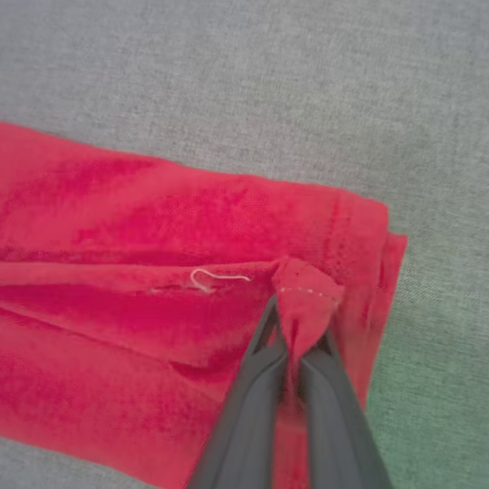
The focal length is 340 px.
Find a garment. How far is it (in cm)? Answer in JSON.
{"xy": [72, 267], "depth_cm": 13.2}
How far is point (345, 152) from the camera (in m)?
0.141
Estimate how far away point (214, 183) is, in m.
0.131
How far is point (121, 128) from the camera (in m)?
0.154
